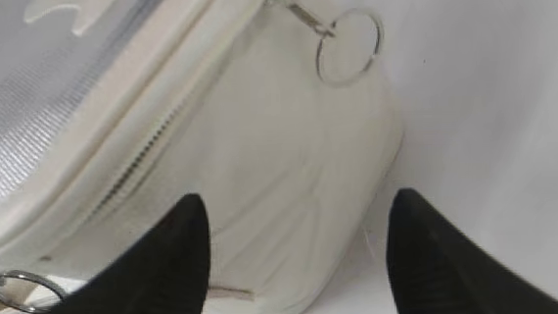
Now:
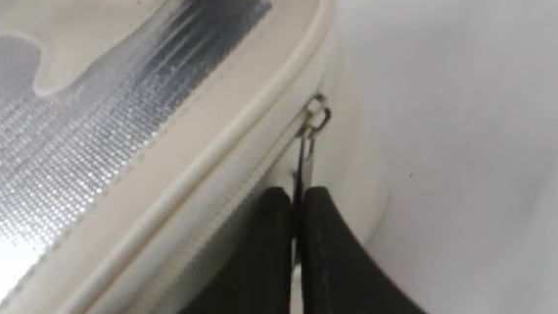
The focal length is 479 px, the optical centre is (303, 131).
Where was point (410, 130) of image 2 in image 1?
[390, 2]
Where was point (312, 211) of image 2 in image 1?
on the gripper
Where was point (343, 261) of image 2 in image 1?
on the gripper
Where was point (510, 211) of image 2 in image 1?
[480, 37]
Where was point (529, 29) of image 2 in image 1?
out of view
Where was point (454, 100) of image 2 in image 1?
out of view
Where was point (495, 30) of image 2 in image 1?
out of view
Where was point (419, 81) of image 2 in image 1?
out of view
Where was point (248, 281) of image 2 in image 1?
on the gripper
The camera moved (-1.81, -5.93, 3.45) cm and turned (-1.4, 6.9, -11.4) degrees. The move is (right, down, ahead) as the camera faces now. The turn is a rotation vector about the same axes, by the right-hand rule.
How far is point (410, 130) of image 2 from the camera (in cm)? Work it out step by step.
Match in image 1: (390, 2)
Lens distortion: small
Without the rotation = (390, 2) rotated by (1.4, -6.9, 11.4) degrees = (357, 6)
Shift in y = 6 - 130 = -124 px
Pixels from centre = 6 - 131 = -125 px
Depth = (focal length * move down - pixels from centre * move ahead) / shift = (479 * (-5.93) - (-125) * 3.45) / (-124) = (-2840.47 - (-431.25)) / (-124) = -2409.22 / (-124) = 19.4 cm
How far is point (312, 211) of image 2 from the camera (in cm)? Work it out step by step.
Match in image 1: it moves with the camera, so can't triangulate
Depth: about 10.4 cm
